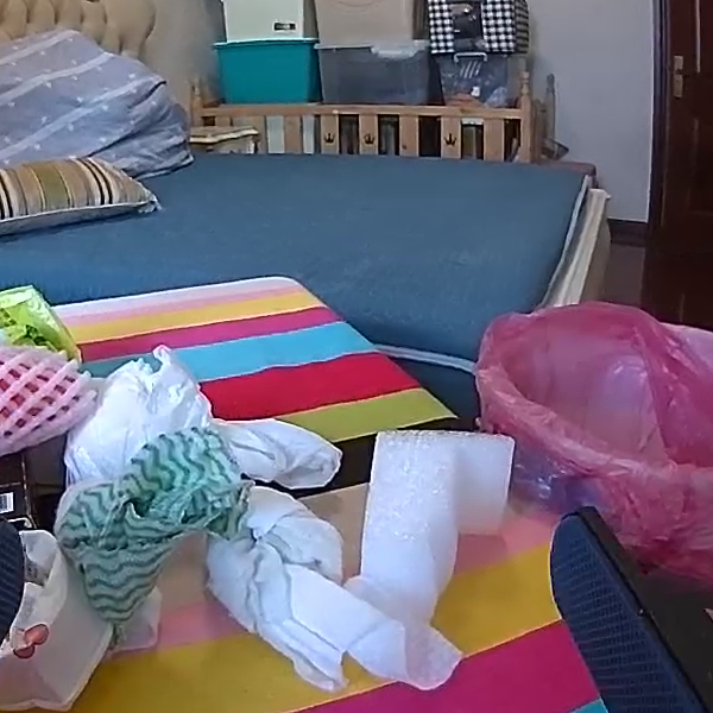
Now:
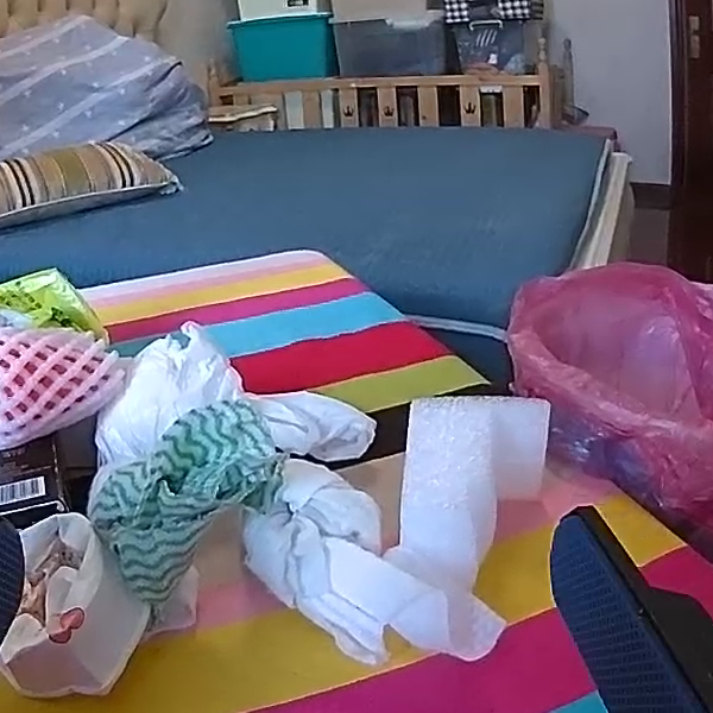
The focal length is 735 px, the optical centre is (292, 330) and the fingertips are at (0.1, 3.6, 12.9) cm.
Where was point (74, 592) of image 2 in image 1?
[38, 608]
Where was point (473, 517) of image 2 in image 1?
[434, 550]
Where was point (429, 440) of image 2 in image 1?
[393, 472]
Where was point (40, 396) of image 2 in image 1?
[12, 413]
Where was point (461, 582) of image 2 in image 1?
[420, 613]
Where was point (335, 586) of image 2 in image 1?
[296, 612]
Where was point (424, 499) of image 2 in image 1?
[386, 530]
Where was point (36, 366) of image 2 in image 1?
[9, 383]
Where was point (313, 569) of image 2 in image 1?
[274, 596]
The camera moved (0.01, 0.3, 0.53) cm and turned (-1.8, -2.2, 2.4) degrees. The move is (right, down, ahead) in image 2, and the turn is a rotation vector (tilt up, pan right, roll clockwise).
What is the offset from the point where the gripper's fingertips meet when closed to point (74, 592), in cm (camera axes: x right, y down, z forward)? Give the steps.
Match in image 1: (38, 608)
Lens distortion: too large to triangulate
Depth ≈ 23.4 cm
Right of the camera ≈ -7.5 cm
Down from the camera ≈ 9.0 cm
Offset = (right, down, depth) - fingertips = (-7.5, 9.0, 23.4) - (0.1, 3.6, 12.9) = (-7.6, 5.4, 10.5) cm
Between the fingers? no
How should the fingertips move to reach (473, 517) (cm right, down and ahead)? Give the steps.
Match in image 1: (434, 550)
Lens distortion: small
Without the rotation = (434, 550) rotated by (1.8, 2.2, -2.4) degrees = (471, 520)
Shift in y = 520 - 517 = 3 px, too small to triangulate
Depth ≈ 25.4 cm
Right of the camera ≈ 6.5 cm
Down from the camera ≈ 6.7 cm
Offset = (right, down, depth) - fingertips = (6.5, 6.7, 25.4) - (0.1, 3.6, 12.9) = (6.4, 3.1, 12.5) cm
Between the fingers? no
